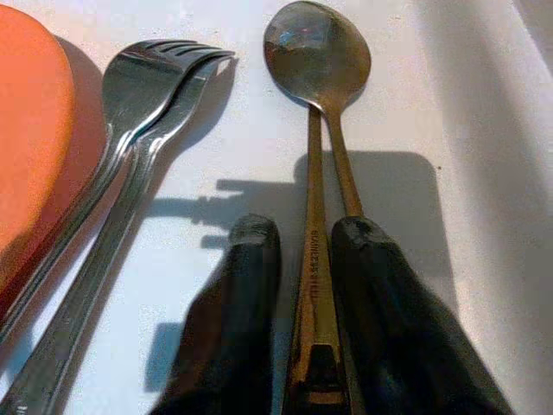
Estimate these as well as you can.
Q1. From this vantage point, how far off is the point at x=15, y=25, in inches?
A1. approximately 4.7 in

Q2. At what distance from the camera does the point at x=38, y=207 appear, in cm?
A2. approximately 9.1 cm

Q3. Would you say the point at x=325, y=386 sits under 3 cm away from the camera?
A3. no

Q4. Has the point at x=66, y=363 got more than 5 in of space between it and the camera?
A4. no

